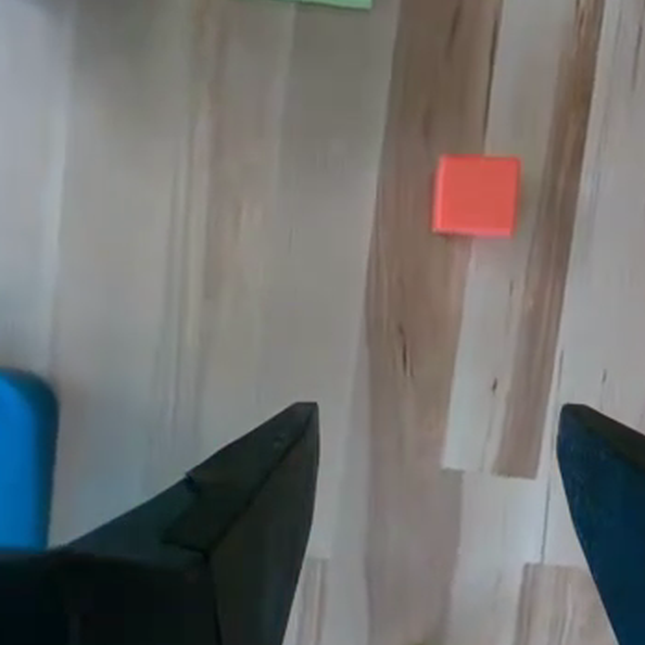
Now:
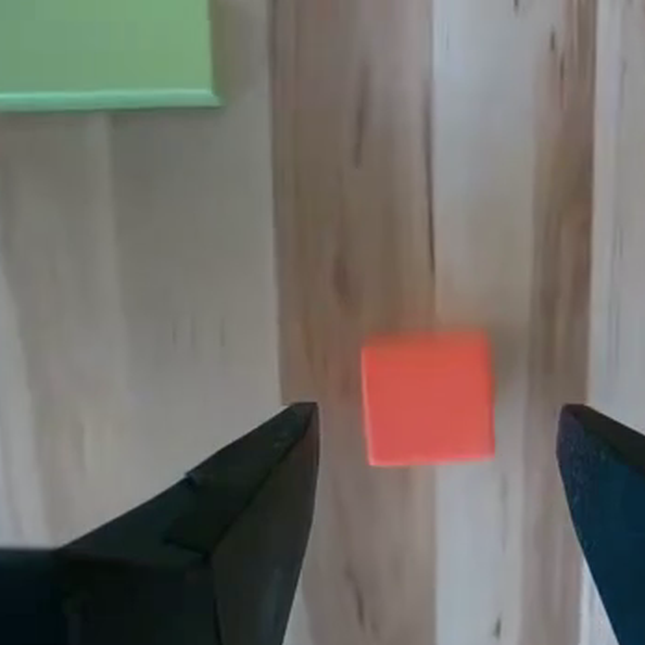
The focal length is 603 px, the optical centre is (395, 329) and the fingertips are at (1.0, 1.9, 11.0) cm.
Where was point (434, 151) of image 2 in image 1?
[496, 55]
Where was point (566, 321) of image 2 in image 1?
[565, 180]
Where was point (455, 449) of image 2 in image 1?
[489, 226]
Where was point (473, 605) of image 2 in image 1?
[480, 367]
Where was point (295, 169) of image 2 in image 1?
[408, 54]
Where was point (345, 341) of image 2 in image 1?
[423, 171]
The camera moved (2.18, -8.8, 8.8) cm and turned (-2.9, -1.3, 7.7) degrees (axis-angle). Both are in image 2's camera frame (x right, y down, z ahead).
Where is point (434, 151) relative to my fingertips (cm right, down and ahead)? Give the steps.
In image 1: (496, 55)
Lens distortion: small
Corrected for the turn = (496, 55) rotated by (2.9, 1.3, -7.7) degrees = (472, 4)
Shift in y = 4 - 151 = -147 px
Pixels from centre = 4 - 329 = -325 px
Depth = (focal length · move down - pixels from centre · move ahead) / shift = (603 · (-8.8) - (-325) · 8.8) / (-147) = (-5306.4 - (-2860)) / (-147) = -2446.4 / (-147) = 16.6 cm
Right of the camera = (x - centre x) · depth / focal length = (434 - 395) · 16.6 / 603 = 1.1 cm
Down from the camera = (y - centre y) · depth / focal length = (151 - 329) · 16.6 / 603 = -4.9 cm
Offset = (right, down, depth) - fingertips = (1.1, -4.9, 16.6) - (1.0, 1.9, 11.0) = (0.1, -6.8, 5.6) cm
Between the fingers? no
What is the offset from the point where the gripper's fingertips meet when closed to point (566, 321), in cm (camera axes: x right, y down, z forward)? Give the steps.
In image 1: (565, 180)
Lens distortion: small
Corrected for the turn = (565, 180) rotated by (2.9, 1.3, -7.7) degrees = (558, 123)
Shift in y = 123 - 321 = -198 px
Pixels from centre = 123 - 329 = -206 px
Depth = (focal length · move down - pixels from centre · move ahead) / shift = (603 · (-8.8) - (-206) · 8.8) / (-198) = (-5306.4 - (-1812.8)) / (-198) = -3493.6 / (-198) = 17.6 cm
Right of the camera = (x - centre x) · depth / focal length = (566 - 395) · 17.6 / 603 = 5.0 cm
Down from the camera = (y - centre y) · depth / focal length = (321 - 329) · 17.6 / 603 = -0.2 cm
Offset = (right, down, depth) - fingertips = (5.0, -0.2, 17.6) - (1.0, 1.9, 11.0) = (4.0, -2.1, 6.6) cm
Between the fingers? no
